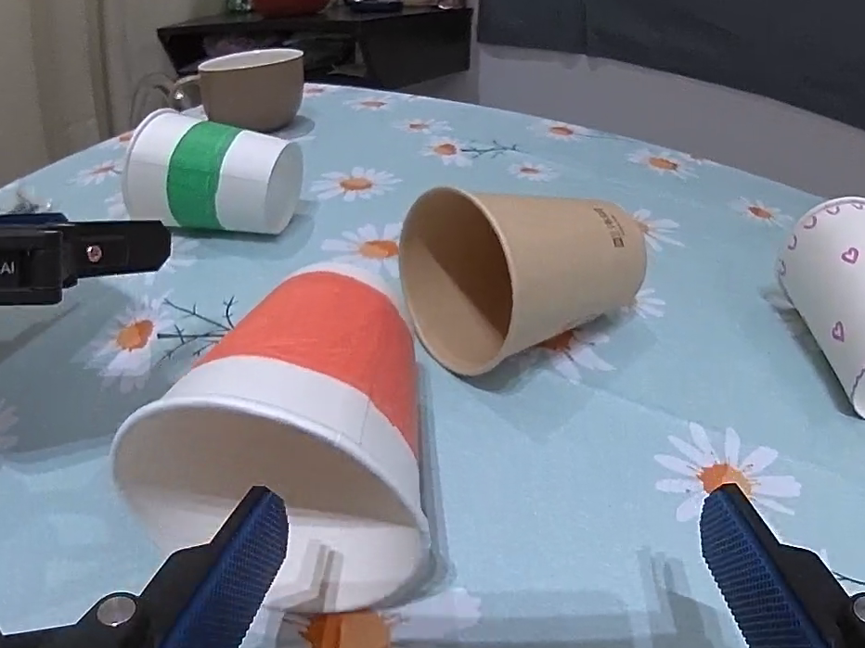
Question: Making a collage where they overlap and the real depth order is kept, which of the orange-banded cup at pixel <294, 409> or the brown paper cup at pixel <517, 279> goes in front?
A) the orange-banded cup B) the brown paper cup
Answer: A

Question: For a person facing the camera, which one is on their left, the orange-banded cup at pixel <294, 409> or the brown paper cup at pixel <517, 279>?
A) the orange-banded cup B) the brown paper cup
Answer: B

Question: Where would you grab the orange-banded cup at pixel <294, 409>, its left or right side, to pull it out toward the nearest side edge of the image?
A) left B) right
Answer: A

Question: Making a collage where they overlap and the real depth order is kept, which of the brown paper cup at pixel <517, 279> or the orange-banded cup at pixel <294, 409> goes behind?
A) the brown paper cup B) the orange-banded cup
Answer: A

